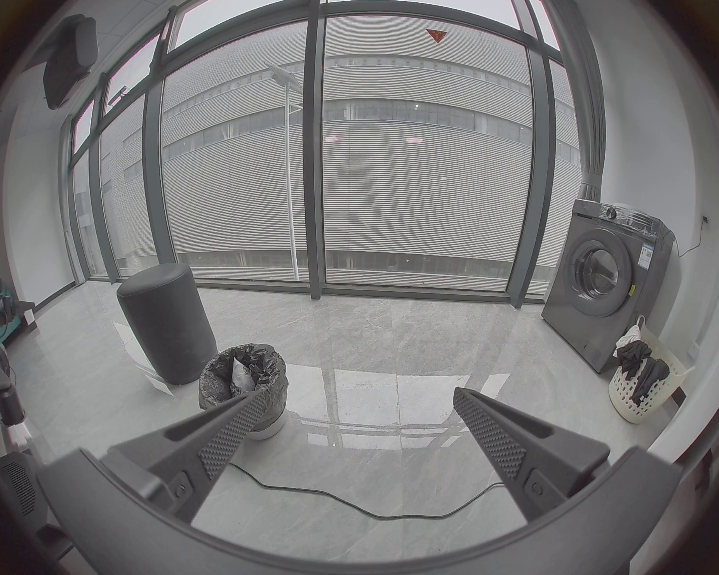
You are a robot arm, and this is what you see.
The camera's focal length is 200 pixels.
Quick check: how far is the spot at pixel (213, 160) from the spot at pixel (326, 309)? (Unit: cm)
Roughly 134 cm.
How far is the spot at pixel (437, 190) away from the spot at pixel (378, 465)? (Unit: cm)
Roughly 134 cm.
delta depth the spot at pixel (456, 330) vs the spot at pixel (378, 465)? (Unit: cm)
Roughly 57 cm.
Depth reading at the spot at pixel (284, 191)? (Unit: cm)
Roughly 117 cm.
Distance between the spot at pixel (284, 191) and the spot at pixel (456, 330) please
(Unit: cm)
Roughly 134 cm.
